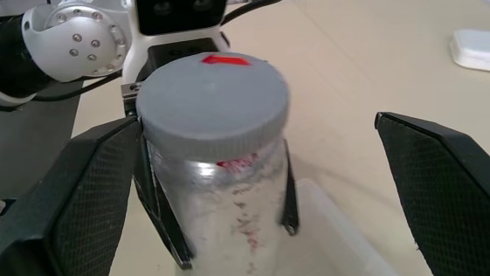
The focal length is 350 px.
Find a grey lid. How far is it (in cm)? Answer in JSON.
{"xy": [217, 110], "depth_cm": 10.0}
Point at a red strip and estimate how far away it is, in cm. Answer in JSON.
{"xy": [210, 59], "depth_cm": 12.7}
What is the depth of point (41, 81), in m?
0.26
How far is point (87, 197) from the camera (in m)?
0.07
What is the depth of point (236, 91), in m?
0.11
